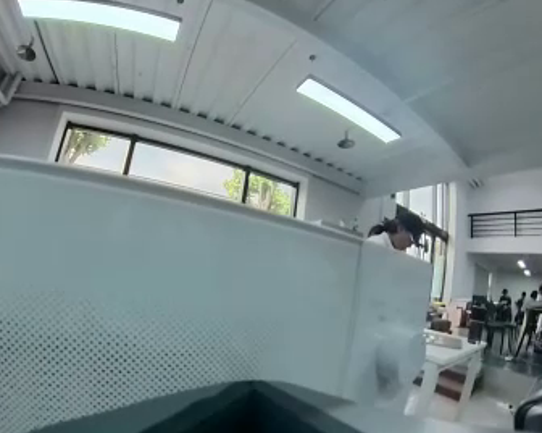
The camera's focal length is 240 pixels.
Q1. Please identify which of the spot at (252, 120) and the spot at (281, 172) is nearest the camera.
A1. The spot at (252, 120).

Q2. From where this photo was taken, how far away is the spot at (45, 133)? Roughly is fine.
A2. 2.1 m.

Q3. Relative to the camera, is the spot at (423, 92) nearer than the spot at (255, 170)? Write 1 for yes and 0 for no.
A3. 1

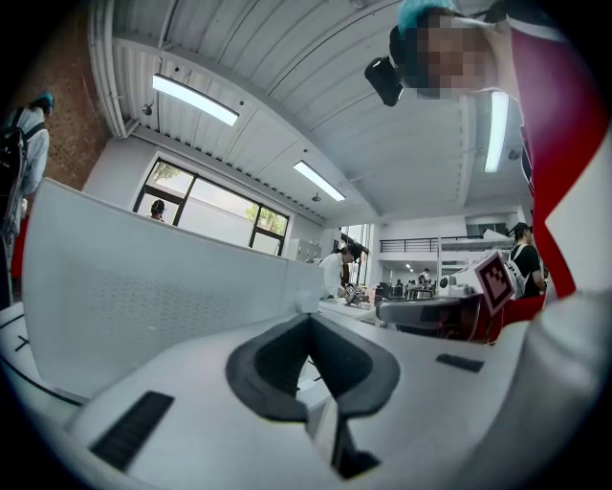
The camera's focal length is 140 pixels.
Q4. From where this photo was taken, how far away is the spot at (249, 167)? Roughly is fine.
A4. 2.6 m.

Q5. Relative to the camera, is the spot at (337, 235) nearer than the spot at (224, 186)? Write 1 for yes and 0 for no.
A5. 0

